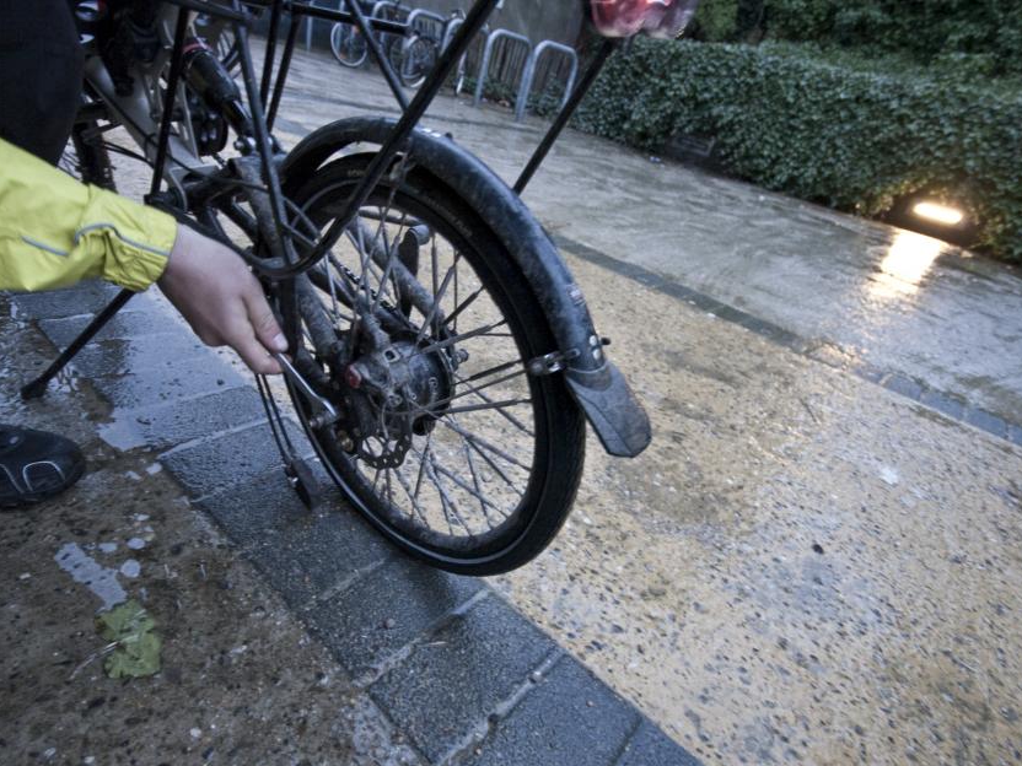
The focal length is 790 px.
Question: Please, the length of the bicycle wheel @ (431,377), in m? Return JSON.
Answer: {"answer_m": 0.539}

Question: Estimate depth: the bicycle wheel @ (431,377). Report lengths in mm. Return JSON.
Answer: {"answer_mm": 937}

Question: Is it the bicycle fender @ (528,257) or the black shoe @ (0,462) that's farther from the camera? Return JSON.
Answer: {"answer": "black shoe"}

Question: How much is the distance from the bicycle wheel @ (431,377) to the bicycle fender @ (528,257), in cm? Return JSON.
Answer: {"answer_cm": 21.8}

